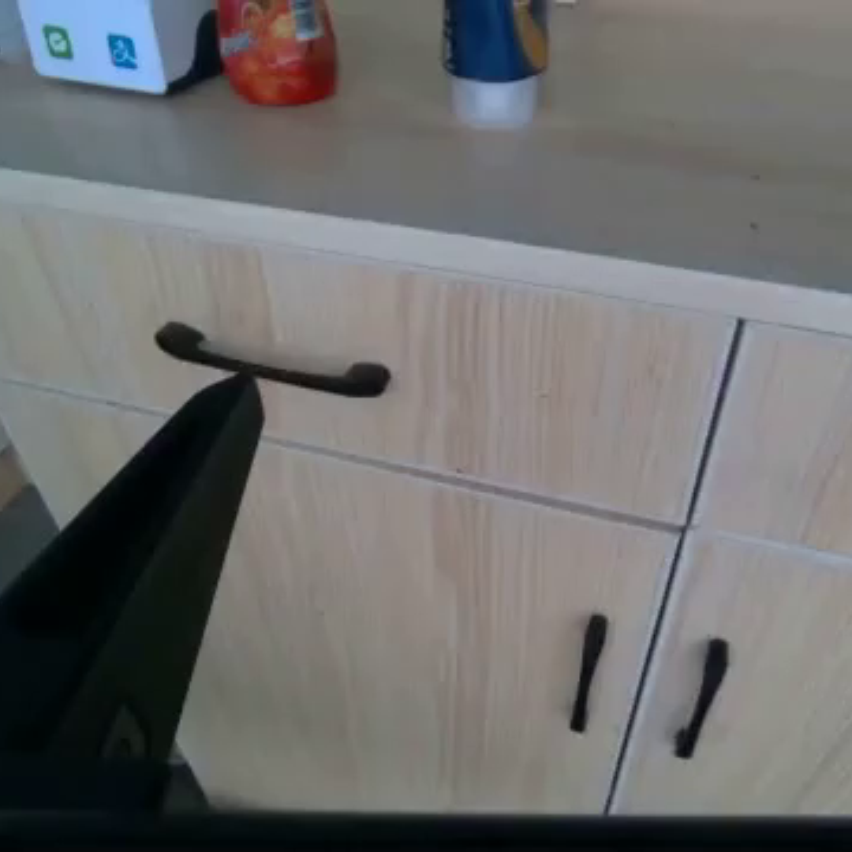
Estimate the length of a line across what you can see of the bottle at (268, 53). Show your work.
Physical size ≈ 6.2 cm
Edges: (223, 53), (337, 53)
Size in the image = 337 - 223 = 114 px
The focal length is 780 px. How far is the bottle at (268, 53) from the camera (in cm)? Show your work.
Distance from the camera = focal length × physical size / size in the image = 780 × 6.2 / 114 = 42.4 cm
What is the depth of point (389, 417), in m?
0.42
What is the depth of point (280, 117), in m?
0.42
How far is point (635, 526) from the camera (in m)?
0.45
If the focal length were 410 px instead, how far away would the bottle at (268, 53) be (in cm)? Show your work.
Distance from the camera = focal length × physical size / size in the image = 410 × 6.2 / 114 = 22.3 cm
